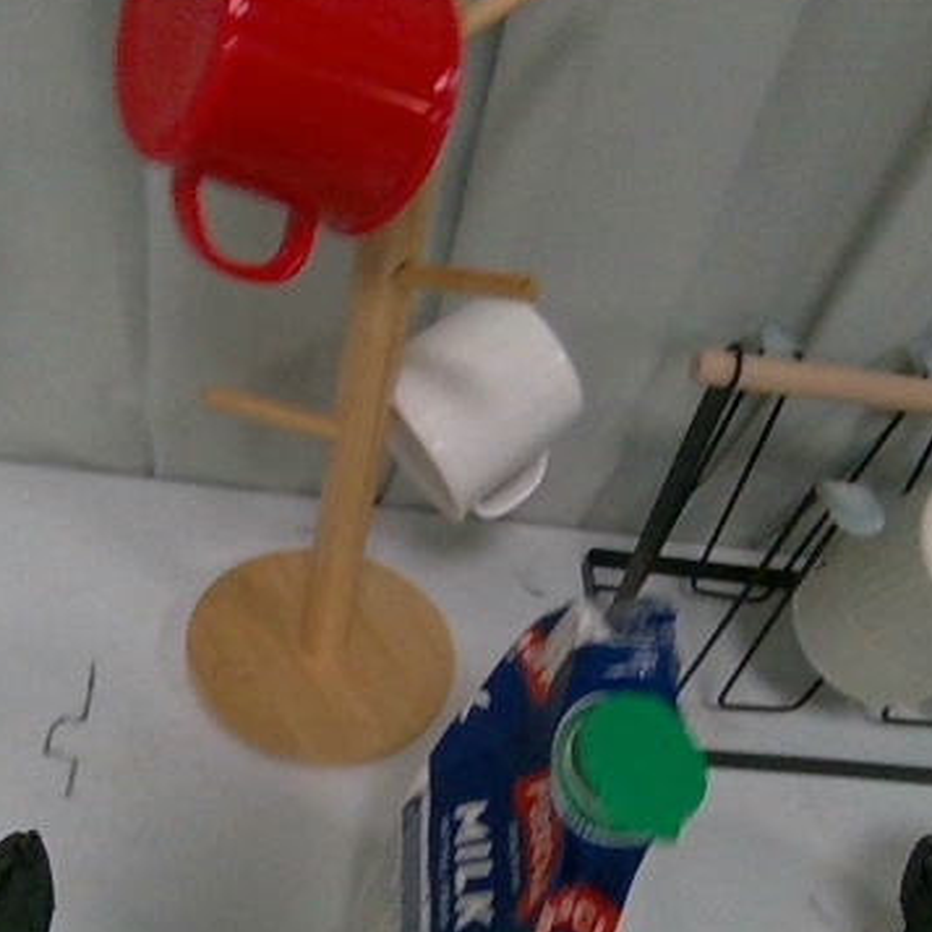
If the green cap located at (638, 763) and the wooden mug tree were both pushed leftward across the camera's view, which of the wooden mug tree or the green cap located at (638, 763) would be in the lead?
the wooden mug tree

Is this statement false or true: the cup is not to the right of the wooden mug tree?
false

Which direction, right or left, is a sideways-moving arm going if it passes over the green cap located at (638, 763) before the red mug?
left

Which way would a fan aimed from the red mug at the cup push the air, left or right as seen by the camera?
right

If the cup and the green cap located at (638, 763) were each packed in a box cut exactly to size, which box would the green cap located at (638, 763) go into, the smaller box or the bigger box?
the smaller box

Of the red mug and the wooden mug tree, is the wooden mug tree the one that isn't nearer the camera?
yes

